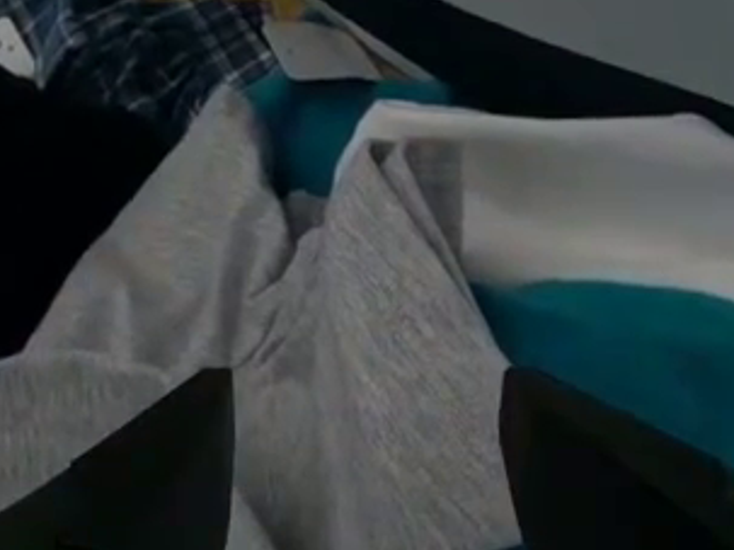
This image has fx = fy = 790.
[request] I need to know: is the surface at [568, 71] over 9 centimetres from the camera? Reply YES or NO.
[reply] YES.
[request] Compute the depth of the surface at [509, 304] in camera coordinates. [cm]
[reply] 16.4
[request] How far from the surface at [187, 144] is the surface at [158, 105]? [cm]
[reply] 4.5
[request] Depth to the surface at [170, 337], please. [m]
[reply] 0.251
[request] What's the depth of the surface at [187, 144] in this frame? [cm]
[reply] 30.5
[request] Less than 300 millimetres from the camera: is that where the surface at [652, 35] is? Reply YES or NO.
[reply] YES.
